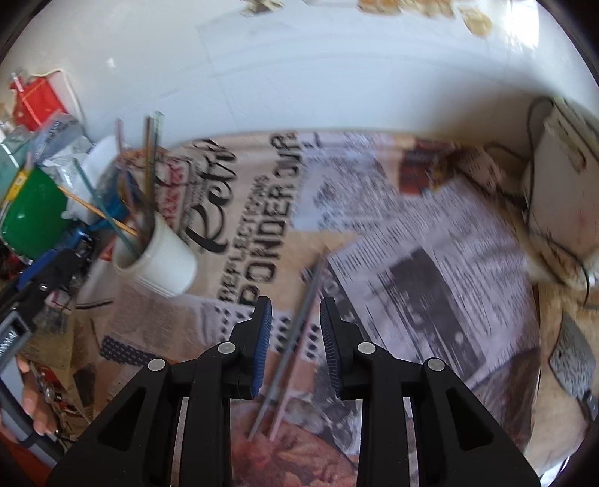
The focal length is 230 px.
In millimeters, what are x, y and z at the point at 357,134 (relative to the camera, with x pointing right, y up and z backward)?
(95, 166, -303)

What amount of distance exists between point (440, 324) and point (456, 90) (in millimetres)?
321

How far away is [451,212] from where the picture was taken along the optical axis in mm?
272

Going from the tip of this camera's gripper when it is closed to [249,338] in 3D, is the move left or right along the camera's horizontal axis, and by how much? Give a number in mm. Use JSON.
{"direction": "left", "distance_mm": 18}

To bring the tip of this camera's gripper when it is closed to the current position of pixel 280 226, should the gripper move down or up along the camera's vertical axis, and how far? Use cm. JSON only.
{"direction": "up", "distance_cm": 6.6}

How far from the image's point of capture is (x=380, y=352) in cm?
7.5

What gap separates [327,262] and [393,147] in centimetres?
20.4

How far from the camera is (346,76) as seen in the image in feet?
0.823

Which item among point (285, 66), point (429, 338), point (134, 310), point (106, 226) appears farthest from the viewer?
point (106, 226)

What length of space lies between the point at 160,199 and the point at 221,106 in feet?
0.723

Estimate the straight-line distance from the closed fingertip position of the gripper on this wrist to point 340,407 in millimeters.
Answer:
151

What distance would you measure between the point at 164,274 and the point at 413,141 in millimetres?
387

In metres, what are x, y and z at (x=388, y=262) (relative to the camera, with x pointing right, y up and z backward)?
(0.113, -0.018, -0.258)

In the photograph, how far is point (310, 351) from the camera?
23.0cm

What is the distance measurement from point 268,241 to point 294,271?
0.191 ft

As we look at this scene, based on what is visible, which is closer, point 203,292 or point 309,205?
point 203,292

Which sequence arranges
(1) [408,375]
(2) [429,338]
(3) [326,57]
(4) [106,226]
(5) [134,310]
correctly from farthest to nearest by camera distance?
(4) [106,226] > (5) [134,310] > (3) [326,57] > (2) [429,338] > (1) [408,375]

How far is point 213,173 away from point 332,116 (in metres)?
0.238

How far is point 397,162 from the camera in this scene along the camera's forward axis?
13.11 inches

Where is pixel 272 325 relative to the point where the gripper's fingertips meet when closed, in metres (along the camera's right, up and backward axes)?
(-0.024, -0.051, -0.122)

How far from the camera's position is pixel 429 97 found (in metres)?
0.240

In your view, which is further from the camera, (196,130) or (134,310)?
(196,130)

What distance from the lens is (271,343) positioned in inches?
9.51

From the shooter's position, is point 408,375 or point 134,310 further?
point 134,310

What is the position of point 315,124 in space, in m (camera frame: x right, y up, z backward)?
(0.036, 0.198, -0.336)

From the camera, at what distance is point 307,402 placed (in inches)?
7.96

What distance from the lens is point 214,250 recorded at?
319 mm
